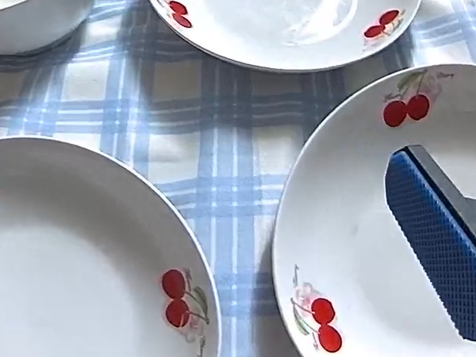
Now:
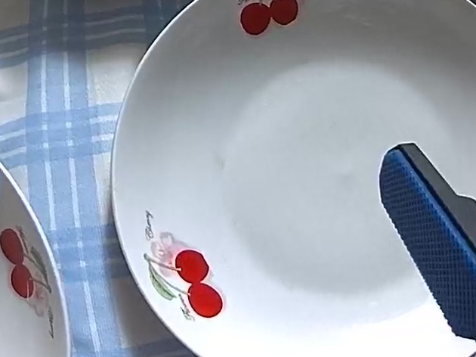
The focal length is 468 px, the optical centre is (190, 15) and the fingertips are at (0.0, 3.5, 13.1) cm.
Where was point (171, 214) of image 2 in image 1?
[313, 268]
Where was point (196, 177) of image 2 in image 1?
[335, 240]
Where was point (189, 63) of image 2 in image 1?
[340, 147]
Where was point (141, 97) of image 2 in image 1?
[303, 173]
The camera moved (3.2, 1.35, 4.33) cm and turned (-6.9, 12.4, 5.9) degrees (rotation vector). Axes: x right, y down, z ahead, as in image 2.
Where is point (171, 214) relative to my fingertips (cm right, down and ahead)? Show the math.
Match in image 1: (313, 268)
Lens distortion: too large to triangulate
Estimated depth ≈ 17.2 cm
Right of the camera ≈ -0.7 cm
Down from the camera ≈ 7.8 cm
From the fingertips = (right, down, depth) − fingertips = (-0.7, 7.8, 17.2) − (0.0, 3.5, 13.1) = (-0.7, 4.3, 4.1) cm
Is that point where the fingertips would close? no
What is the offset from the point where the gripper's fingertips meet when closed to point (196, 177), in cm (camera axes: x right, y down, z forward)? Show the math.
Match in image 1: (335, 240)
Lens distortion: too large to triangulate
Estimated depth ≈ 18.4 cm
Right of the camera ≈ 0.2 cm
Down from the camera ≈ 6.6 cm
From the fingertips = (right, down, depth) − fingertips = (0.2, 6.6, 18.4) − (0.0, 3.5, 13.1) = (0.2, 3.1, 5.3) cm
Is that point where the fingertips would close? no
